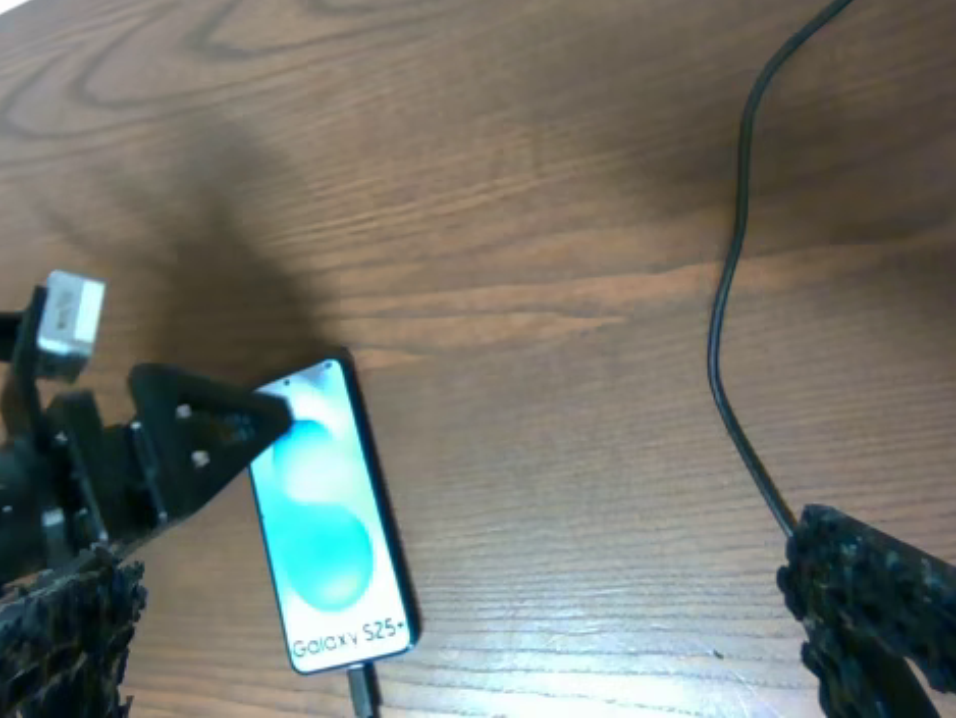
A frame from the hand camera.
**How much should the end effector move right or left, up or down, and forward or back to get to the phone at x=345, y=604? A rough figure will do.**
5 cm left, 19 cm down, 18 cm forward.

